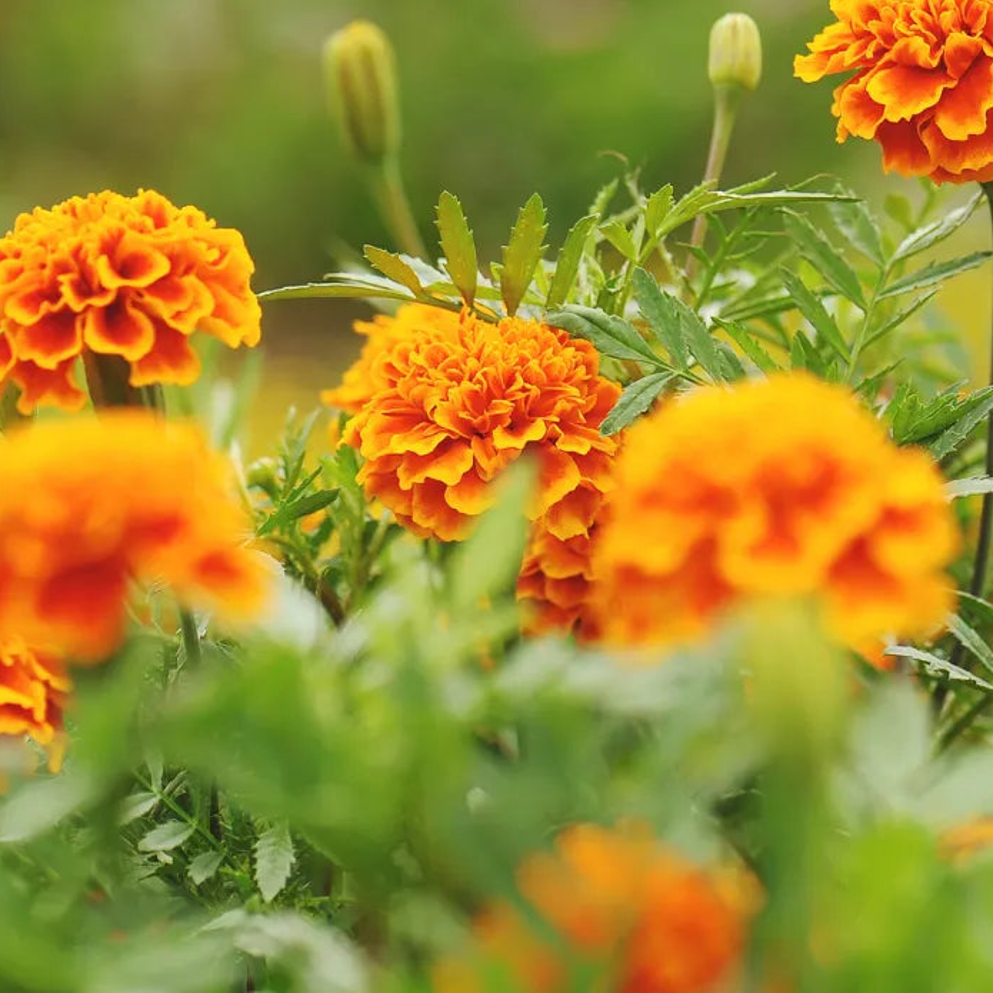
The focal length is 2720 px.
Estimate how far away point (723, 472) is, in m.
0.304
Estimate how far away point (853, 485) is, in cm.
30.4
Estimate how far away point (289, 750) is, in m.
0.308
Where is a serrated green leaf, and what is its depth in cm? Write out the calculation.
Location: (523, 253)
Edge pixels: (506, 312), (537, 195)
Span in pixels = √((537 − 506)² + (312 − 195)²) = 121 px
Physical span ≈ 1.7 cm
Distance = focal length × physical span ÷ span in pixels = 2720 × 1.7 ÷ 121 = 38.2 cm
